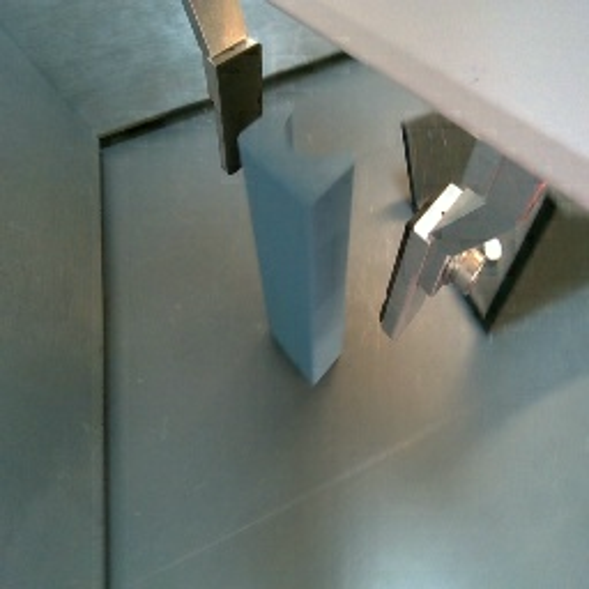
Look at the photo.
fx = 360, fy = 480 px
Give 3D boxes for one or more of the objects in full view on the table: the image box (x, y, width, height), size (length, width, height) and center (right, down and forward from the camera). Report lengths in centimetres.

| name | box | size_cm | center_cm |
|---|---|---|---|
| blue rectangular block | [239, 113, 115, 271] | [3.9, 2.3, 10.0] | [0.2, -0.6, 16.4] |

